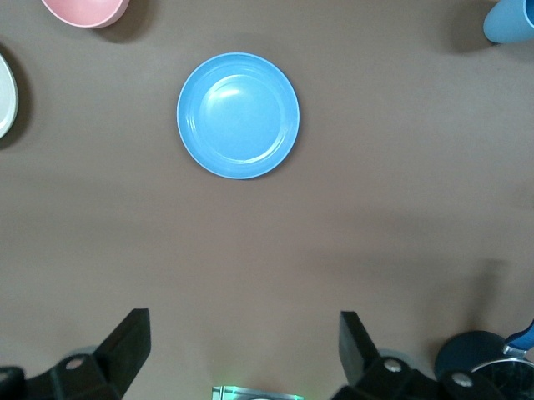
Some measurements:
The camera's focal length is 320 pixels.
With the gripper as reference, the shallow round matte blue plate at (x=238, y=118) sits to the left.
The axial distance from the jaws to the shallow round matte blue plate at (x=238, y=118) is 39.8 centimeters.
